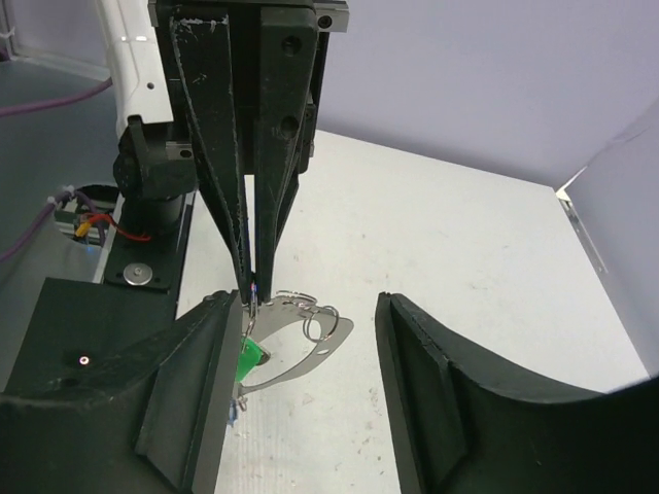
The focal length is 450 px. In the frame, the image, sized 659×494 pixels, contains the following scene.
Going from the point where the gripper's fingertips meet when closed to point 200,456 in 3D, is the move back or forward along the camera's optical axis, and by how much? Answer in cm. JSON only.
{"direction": "back", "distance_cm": 5.7}

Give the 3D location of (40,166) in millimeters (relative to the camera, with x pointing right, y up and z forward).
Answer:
(-350, 98, 528)

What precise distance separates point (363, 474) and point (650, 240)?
0.656 m

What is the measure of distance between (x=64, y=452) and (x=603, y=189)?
1008mm

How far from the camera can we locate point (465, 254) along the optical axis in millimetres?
711

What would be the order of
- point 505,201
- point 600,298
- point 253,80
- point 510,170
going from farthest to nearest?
point 510,170
point 505,201
point 600,298
point 253,80

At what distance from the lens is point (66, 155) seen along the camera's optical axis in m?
0.552

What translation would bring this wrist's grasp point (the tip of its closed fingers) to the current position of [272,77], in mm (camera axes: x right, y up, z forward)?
(-15, 84, 24)

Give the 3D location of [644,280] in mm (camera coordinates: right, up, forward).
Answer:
(541, -58, 777)

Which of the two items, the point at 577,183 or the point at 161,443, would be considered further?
the point at 577,183

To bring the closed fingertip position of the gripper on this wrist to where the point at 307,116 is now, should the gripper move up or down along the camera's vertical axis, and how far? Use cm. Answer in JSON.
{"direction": "up", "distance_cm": 8.1}

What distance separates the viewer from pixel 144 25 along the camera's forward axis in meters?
0.423

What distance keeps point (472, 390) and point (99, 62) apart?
0.759 m

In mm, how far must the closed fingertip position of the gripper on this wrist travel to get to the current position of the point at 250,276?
61

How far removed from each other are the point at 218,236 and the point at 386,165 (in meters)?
0.350

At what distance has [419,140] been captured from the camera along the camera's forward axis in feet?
2.745

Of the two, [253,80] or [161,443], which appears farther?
[253,80]

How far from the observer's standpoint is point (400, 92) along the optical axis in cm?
75.0

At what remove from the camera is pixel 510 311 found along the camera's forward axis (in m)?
0.672

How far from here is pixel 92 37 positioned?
2.078 feet

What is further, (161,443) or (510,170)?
(510,170)

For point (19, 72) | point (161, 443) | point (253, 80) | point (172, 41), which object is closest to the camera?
point (161, 443)

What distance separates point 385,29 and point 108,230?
47.9 centimetres

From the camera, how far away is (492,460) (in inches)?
2.22

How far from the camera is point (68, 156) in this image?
0.551 meters

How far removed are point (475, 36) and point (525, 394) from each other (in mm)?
728

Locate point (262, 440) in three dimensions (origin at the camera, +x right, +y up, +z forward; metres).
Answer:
(-0.066, -0.189, 0.432)
